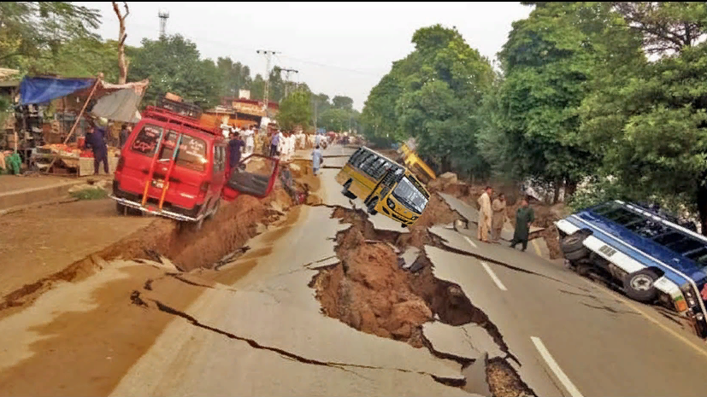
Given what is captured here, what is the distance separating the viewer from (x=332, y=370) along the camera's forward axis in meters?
4.93

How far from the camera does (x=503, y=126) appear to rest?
19.8 meters

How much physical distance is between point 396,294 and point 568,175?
12.5 m

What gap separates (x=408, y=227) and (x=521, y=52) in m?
9.09

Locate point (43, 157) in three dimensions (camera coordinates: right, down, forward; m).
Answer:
(-9.16, -1.21, 16.08)

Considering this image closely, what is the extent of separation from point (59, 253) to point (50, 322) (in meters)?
2.59

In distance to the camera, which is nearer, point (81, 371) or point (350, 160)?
point (81, 371)

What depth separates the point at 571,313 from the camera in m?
8.28

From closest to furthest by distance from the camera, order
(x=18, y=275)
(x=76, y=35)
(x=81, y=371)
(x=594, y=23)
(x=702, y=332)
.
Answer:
(x=81, y=371) → (x=18, y=275) → (x=702, y=332) → (x=76, y=35) → (x=594, y=23)

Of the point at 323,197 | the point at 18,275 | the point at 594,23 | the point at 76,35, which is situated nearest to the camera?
the point at 18,275

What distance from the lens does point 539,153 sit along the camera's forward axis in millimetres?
20156

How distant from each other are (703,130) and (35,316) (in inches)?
434

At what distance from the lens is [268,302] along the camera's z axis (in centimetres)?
689

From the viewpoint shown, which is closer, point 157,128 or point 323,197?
point 157,128

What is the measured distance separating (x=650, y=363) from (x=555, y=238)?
11.2 metres

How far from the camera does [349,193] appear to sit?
17484 mm

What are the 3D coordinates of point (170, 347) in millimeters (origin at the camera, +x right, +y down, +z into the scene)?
(-1704, 1386, 5074)

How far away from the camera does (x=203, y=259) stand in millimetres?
10773

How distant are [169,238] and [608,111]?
32.1 feet

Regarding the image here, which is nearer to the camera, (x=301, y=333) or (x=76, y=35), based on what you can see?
(x=301, y=333)

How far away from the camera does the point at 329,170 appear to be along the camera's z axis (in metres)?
28.4

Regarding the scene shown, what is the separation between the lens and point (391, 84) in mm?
56719

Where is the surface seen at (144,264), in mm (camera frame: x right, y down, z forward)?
(-3072, 965, 7988)
